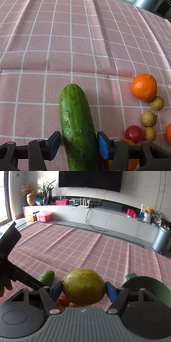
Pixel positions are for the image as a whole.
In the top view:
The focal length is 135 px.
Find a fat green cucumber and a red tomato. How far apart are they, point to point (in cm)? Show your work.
Fat green cucumber: pixel (78, 127), depth ≈ 13.5 cm
Red tomato: pixel (134, 136), depth ≈ 16.2 cm
Difference across the image ≈ 7.6 cm
Depth difference = 16.2 - 13.5 = 2.7 cm
Straight-line distance = √(difference across the image² + depth difference²) = √(7.6² + 2.7²) = 8.1 cm
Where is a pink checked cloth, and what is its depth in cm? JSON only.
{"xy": [24, 54], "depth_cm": 19.6}
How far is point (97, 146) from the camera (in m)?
0.135
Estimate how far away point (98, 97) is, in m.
0.197
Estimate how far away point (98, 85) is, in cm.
20.4
